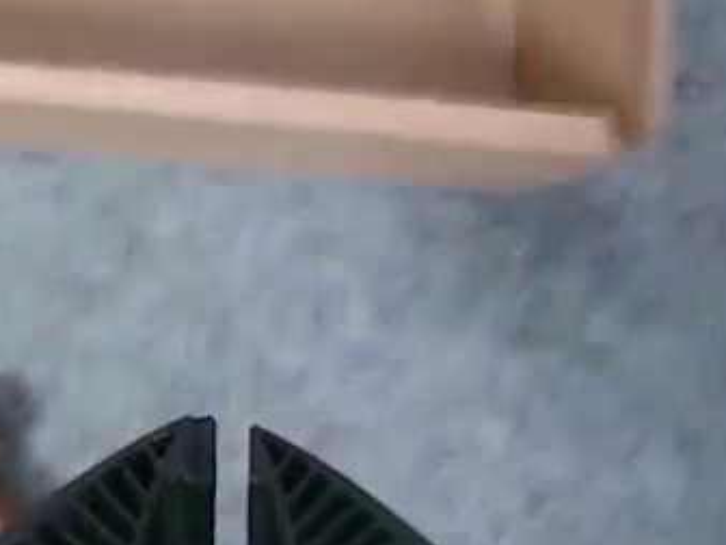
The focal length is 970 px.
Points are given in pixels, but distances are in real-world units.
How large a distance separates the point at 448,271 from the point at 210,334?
0.053 meters

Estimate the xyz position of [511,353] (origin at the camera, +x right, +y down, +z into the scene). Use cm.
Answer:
(3.2, 1.8, 21.4)

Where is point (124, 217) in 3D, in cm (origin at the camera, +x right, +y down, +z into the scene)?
(-5.2, -1.2, 20.8)

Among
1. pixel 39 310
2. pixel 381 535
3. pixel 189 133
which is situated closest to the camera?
pixel 381 535

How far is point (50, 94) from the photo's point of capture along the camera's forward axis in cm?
14.1

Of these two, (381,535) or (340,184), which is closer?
(381,535)

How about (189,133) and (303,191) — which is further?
(303,191)

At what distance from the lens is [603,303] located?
0.216 m

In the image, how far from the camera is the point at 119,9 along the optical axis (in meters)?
0.207

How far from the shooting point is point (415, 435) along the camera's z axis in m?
0.213

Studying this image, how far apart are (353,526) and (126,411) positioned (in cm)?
11.1

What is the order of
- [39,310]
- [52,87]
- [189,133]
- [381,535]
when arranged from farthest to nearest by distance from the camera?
1. [39,310]
2. [189,133]
3. [52,87]
4. [381,535]

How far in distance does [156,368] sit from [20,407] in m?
0.031

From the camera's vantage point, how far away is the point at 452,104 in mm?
145

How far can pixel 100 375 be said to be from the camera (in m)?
0.208

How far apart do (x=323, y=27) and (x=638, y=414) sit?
10.8cm

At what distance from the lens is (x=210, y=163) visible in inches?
8.01

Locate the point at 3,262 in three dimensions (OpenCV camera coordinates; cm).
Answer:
(-7.8, -0.2, 20.7)

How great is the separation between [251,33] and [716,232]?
0.109m

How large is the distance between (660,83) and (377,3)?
8.0cm

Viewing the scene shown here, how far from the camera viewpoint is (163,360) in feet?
0.686

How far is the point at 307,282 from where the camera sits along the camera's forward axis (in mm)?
211

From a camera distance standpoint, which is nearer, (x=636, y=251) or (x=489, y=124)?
(x=489, y=124)
